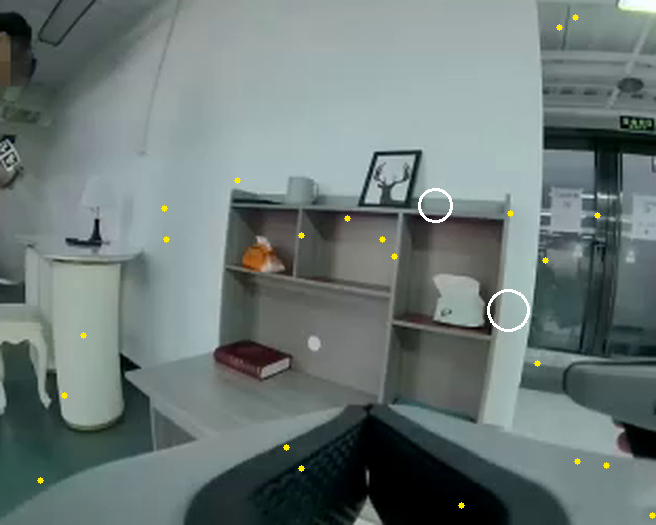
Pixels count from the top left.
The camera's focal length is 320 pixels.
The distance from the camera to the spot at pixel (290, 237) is 1.1 m.
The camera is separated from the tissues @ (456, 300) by 0.7 m.
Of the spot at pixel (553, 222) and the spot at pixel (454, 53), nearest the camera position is the spot at pixel (454, 53).
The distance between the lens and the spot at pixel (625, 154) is 2.4 m.
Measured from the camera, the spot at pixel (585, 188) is 2.7 m away.
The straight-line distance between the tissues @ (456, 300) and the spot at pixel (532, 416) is 2.1 m.
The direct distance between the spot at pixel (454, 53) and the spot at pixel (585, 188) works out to 3.0 m.
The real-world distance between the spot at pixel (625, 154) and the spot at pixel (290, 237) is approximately 3.7 m.
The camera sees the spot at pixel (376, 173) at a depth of 0.9 m.
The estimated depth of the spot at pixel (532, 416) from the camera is 2.0 m.
